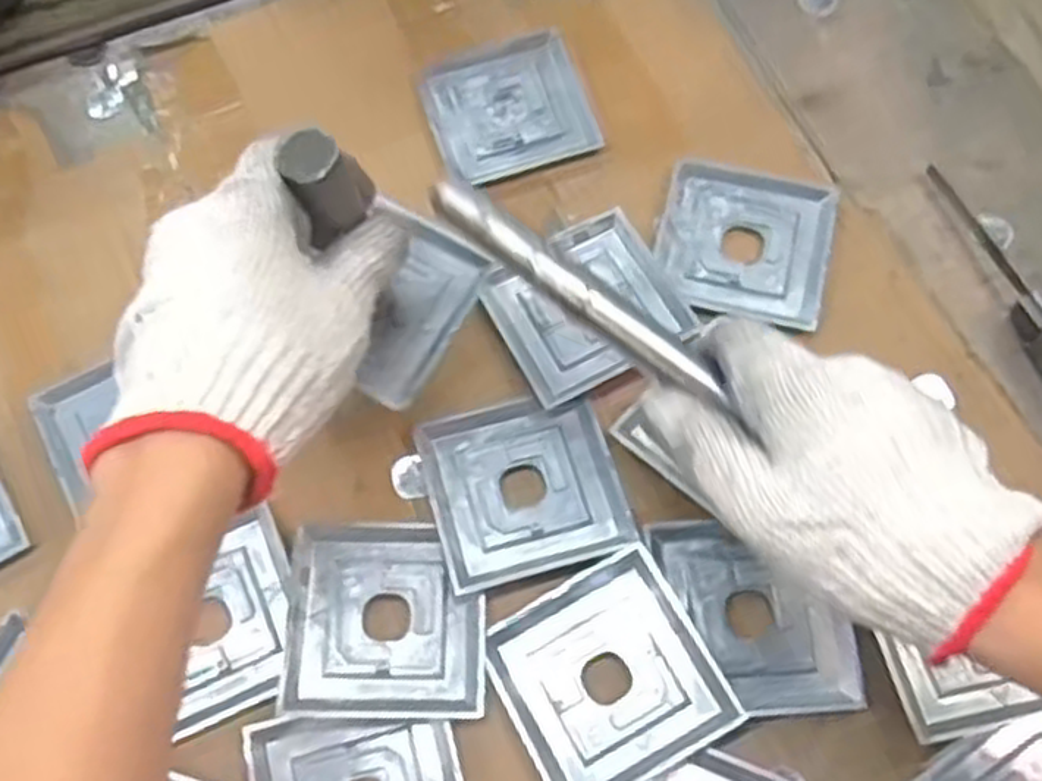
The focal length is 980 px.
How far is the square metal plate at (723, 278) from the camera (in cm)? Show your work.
Endpoints: (657, 227), (828, 264)
True size ~ 9.5 cm
Apparent size = sqrt((828 - 657)**2 + (264 - 227)**2) = 175 px
Depth = focal length * true size / apparent size = 980 * 9.5 / 175 = 53.2 cm
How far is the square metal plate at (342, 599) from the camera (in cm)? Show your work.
Endpoints: (288, 621), (485, 621)
True size ~ 9.2 cm
Apparent size = 485 - 288 = 197 px
Depth = focal length * true size / apparent size = 980 * 9.2 / 197 = 45.8 cm
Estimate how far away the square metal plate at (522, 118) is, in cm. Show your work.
Endpoints: (431, 134), (583, 86)
True size ~ 9.3 cm
Apparent size = sqrt((583 - 431)**2 + (134 - 86)**2) = 159 px
Depth = focal length * true size / apparent size = 980 * 9.3 / 159 = 57.3 cm
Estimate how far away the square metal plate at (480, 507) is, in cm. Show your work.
Endpoints: (431, 512), (613, 458)
True size ~ 9.3 cm
Apparent size = sqrt((613 - 431)**2 + (512 - 458)**2) = 190 px
Depth = focal length * true size / apparent size = 980 * 9.3 / 190 = 48.0 cm
